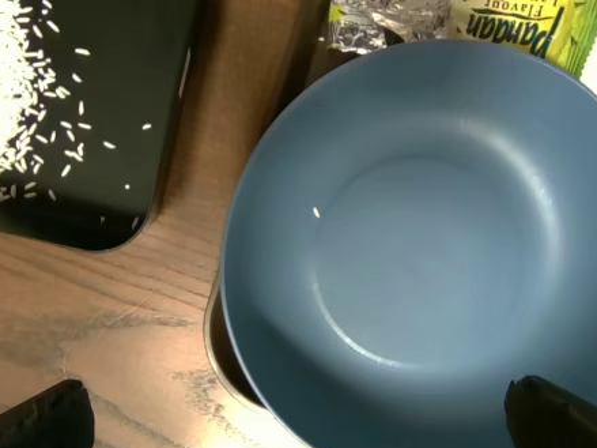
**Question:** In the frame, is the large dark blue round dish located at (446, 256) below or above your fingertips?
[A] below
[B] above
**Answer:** [B]

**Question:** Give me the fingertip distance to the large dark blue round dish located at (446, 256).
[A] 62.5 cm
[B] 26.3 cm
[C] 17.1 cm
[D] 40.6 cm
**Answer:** [C]

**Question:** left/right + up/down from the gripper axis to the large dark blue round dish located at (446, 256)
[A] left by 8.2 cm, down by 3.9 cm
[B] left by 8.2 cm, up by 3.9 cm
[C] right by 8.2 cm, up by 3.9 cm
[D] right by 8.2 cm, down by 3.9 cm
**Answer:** [D]

